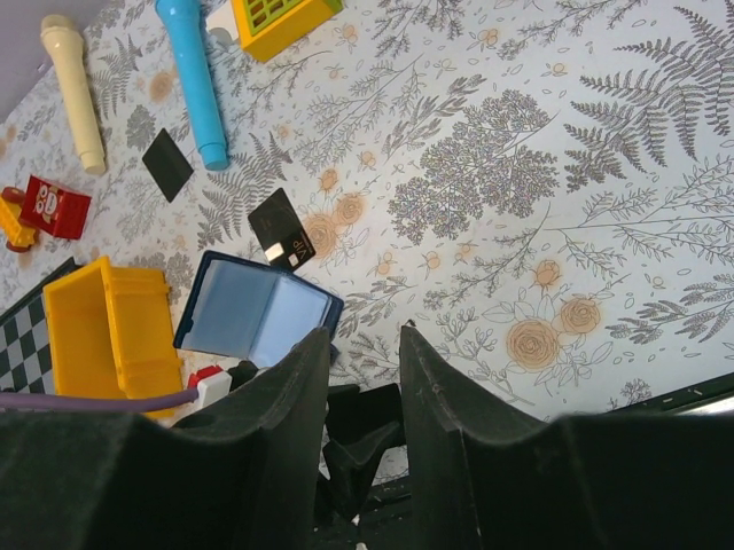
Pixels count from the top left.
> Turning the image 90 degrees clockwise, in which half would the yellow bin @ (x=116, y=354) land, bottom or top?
Top.
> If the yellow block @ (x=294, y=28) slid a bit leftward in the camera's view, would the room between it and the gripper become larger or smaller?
Larger.
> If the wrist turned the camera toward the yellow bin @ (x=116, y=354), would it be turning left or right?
Left.
